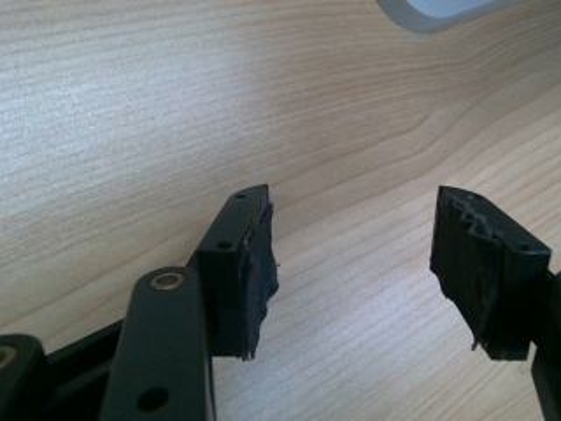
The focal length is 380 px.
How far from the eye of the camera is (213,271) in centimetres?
7.6

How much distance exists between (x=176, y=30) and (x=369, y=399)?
147 millimetres

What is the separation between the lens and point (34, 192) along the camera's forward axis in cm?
10.9

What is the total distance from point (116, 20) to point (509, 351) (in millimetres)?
132

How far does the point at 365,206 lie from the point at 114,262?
0.285ft

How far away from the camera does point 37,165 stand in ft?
0.356

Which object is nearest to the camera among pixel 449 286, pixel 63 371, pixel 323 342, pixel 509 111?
pixel 63 371

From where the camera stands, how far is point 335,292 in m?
0.139

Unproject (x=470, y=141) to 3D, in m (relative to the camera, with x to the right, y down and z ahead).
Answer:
(0.084, -0.031, 0.160)

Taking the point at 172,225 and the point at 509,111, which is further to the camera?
the point at 509,111

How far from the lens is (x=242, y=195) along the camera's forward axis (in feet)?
0.346

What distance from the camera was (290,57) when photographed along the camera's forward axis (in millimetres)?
132

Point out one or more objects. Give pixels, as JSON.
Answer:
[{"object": "white rack", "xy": [442, 13]}]

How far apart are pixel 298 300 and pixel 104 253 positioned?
6.4cm

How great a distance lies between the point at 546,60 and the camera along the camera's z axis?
17.6 cm

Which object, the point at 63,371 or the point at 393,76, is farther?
the point at 393,76

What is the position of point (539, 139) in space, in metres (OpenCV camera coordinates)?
(0.127, -0.035, 0.175)

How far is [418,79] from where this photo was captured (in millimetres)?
150
